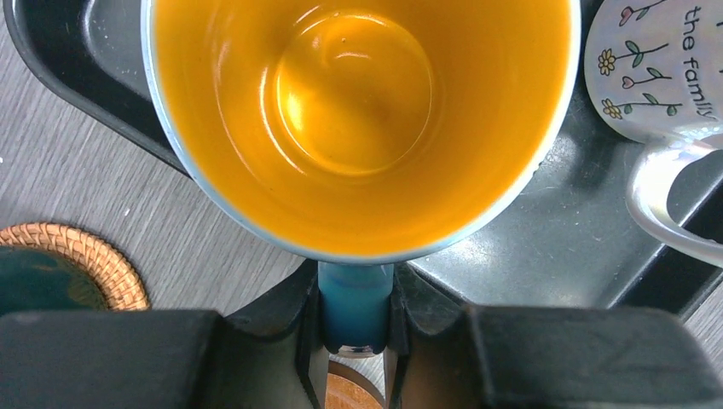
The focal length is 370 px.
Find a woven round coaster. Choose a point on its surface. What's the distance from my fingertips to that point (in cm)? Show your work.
Where the fingertips would meet: at (355, 251), depth ≈ 14.9 cm
Woven round coaster: at (59, 239), depth ≈ 18.5 cm
Forward = object depth - fingertip depth = 18.5 - 14.9 = 3.6 cm
Right of the fingertips ≈ -15.1 cm
Down from the fingertips ≈ -0.2 cm
Distance = √(forward² + right² + down²) = √(3.6² + (-15.1)² + (-0.2)²) = 15.5 cm
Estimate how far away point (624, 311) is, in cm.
3.4
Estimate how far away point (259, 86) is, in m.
0.120
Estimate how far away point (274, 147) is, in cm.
12.1
